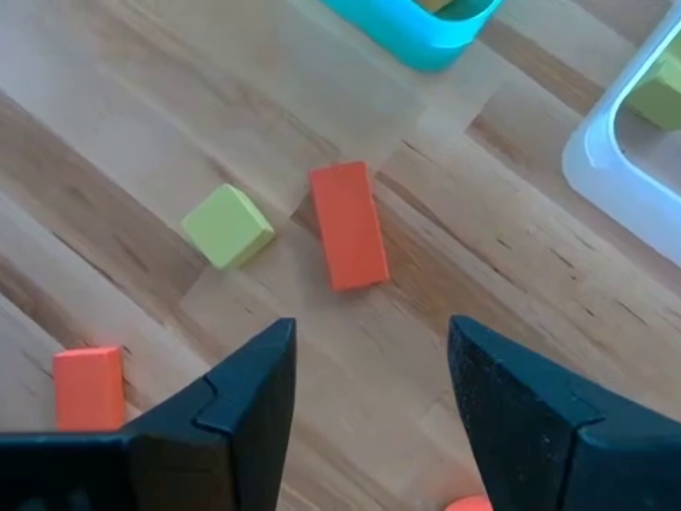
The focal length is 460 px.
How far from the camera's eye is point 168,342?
9.67 inches

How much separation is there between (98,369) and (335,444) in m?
0.13

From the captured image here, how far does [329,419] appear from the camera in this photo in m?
0.24

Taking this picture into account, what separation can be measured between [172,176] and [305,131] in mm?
76

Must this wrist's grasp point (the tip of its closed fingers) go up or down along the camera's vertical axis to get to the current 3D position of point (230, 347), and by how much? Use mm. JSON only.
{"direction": "down", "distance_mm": 30}

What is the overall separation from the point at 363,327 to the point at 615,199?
0.433ft

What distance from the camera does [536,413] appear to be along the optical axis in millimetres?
68

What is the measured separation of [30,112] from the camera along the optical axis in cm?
25.4

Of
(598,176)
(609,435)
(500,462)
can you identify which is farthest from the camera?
(598,176)

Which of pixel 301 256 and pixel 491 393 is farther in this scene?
pixel 301 256

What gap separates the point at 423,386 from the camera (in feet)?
0.78

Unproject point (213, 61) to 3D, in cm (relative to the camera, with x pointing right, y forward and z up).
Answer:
(-6.9, 24.9, 10.6)

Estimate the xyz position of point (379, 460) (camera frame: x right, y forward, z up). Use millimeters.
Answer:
(20, 238, -106)

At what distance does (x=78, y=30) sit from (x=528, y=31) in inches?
9.66

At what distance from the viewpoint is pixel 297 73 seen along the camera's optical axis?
0.810 ft

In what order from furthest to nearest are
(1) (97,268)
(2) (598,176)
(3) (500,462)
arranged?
(1) (97,268)
(2) (598,176)
(3) (500,462)

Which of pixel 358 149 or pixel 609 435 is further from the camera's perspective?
pixel 358 149

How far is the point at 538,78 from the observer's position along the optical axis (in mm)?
240

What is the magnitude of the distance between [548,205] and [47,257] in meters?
0.27

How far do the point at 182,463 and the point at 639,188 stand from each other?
7.66 inches

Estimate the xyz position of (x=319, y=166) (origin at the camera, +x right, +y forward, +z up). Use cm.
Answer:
(-1.1, 24.5, 4.7)

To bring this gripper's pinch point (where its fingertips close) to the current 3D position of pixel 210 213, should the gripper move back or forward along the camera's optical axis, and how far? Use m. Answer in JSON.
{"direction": "forward", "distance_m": 0.107}

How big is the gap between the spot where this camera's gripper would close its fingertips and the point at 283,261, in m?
0.14

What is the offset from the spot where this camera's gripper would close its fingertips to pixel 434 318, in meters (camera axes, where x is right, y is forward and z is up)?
(0.040, 0.129, -0.014)

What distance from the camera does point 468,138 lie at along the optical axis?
24.1 cm

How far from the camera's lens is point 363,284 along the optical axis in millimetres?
228
